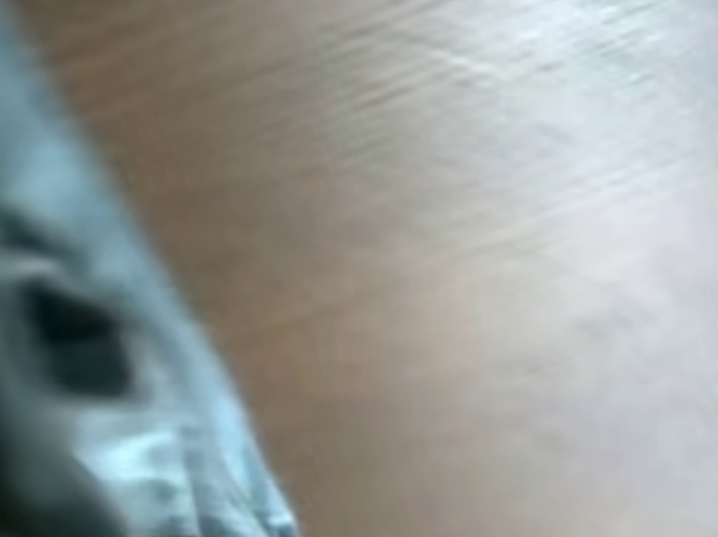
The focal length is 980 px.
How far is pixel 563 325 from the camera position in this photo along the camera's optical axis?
6.05 inches

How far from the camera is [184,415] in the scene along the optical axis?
0.429ft

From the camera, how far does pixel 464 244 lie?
132 mm

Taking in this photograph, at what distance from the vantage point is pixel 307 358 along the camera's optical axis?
0.464 feet

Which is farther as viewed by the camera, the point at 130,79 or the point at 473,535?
the point at 473,535

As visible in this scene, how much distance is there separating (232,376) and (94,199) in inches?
1.73

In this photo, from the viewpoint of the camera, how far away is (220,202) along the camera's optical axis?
11.2cm

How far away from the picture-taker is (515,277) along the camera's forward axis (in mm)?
141

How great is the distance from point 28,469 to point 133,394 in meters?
0.02

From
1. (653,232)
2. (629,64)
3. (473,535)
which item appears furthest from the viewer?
(473,535)

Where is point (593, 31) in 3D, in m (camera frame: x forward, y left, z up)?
(0.111, -0.023, 0.024)

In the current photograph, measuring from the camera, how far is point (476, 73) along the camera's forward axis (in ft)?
0.36

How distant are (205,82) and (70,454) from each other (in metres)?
0.05

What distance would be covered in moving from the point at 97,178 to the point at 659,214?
2.94 inches

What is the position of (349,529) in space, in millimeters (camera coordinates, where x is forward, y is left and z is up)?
(190, 2, -50)

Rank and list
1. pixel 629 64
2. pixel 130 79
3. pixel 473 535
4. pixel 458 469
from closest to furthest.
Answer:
pixel 130 79, pixel 629 64, pixel 458 469, pixel 473 535

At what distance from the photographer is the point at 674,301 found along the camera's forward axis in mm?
157

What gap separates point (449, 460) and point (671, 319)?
43 mm

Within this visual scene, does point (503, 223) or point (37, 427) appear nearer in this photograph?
point (37, 427)

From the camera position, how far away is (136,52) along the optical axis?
0.305ft

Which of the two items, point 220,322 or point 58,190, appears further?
point 220,322

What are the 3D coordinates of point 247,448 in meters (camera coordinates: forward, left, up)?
(0.149, 0.017, -0.028)

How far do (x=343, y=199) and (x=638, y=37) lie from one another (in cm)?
3.4
